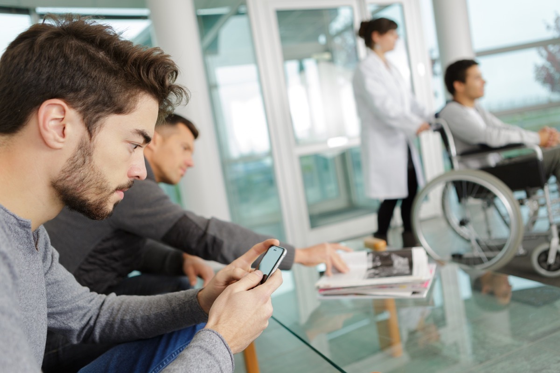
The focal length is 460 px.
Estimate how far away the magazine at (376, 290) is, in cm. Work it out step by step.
Opposite edges: (320, 298), (435, 271)
True size ≈ 31.5 cm
Size in pixels = √((435 - 320)² + (298 - 271)²) = 118 px
Depth = focal length · true size / size in pixels = 460 · 31.5 / 118 = 122.8 cm
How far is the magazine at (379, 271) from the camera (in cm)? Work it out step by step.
Opposite edges: (316, 283), (428, 273)
True size ≈ 31.9 cm
Size in pixels = √((428 - 316)² + (283 - 273)²) = 112 px
Depth = focal length · true size / size in pixels = 460 · 31.9 / 112 = 131.0 cm
